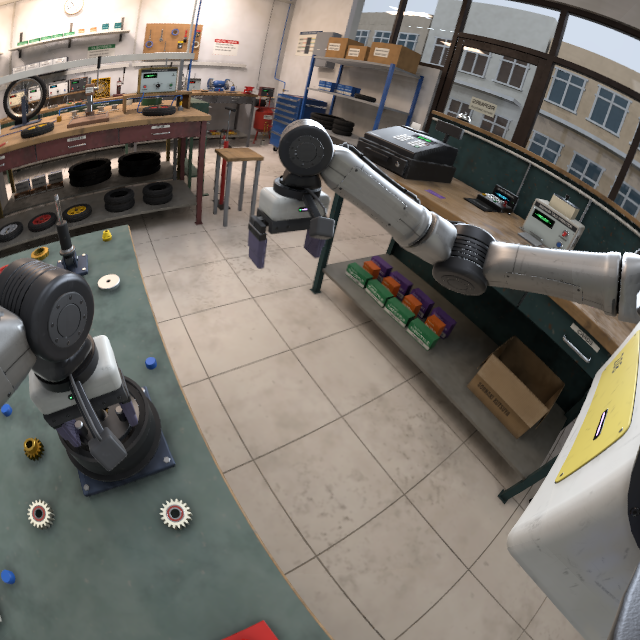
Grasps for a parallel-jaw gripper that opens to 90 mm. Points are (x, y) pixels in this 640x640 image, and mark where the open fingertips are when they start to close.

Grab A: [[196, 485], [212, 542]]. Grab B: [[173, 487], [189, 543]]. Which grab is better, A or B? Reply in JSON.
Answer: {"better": "B", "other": "misses"}

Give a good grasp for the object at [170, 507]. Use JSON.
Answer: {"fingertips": [[158, 529], [194, 501]]}

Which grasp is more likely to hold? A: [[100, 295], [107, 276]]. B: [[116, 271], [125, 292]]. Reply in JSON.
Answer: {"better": "A", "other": "slips"}

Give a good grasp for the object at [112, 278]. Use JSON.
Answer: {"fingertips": [[94, 290], [124, 281]]}

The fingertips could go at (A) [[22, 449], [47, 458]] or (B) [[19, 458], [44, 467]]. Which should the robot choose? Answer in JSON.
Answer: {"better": "A", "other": "slips"}

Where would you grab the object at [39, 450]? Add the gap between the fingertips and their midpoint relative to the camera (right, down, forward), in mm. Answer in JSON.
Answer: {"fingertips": [[15, 453], [56, 447]], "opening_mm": 79, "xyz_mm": [-408, 187, 307]}

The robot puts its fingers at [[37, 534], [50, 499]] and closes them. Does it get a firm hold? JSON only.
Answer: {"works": true}

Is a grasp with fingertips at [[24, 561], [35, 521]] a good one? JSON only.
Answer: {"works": false, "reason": "finger_hits_object"}

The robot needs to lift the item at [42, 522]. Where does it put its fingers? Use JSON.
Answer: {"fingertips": [[36, 535], [50, 496]]}

